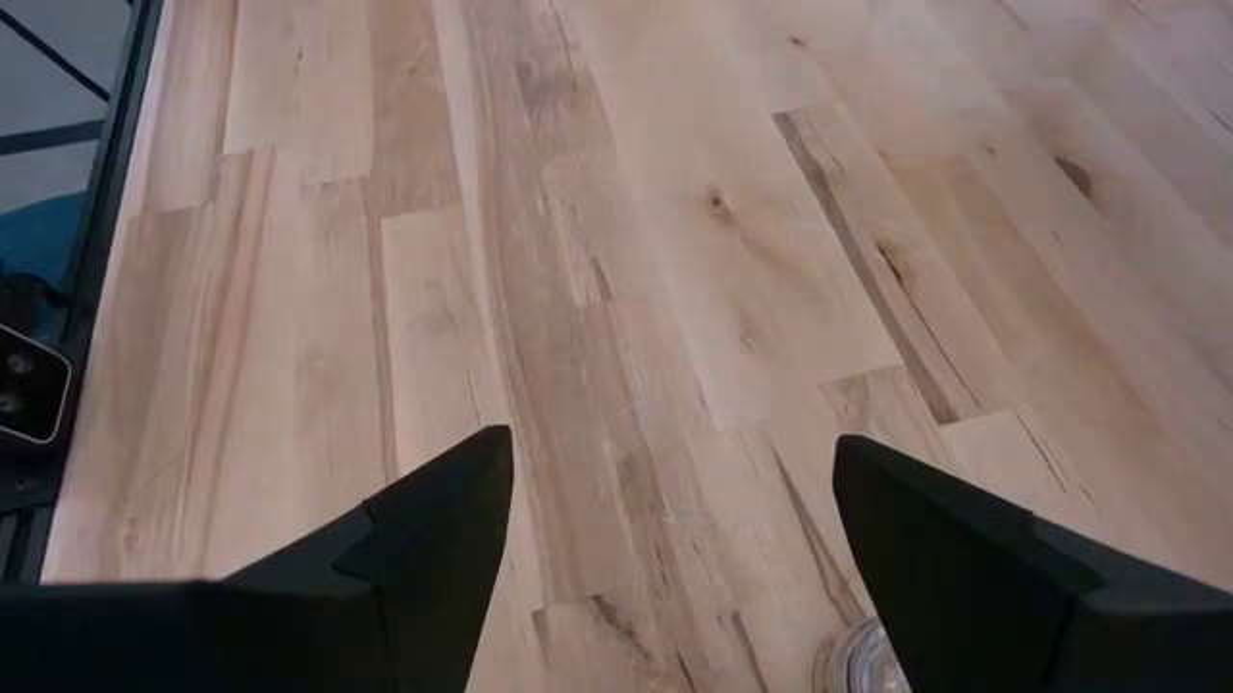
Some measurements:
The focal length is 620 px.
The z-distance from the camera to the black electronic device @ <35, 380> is 258 mm.
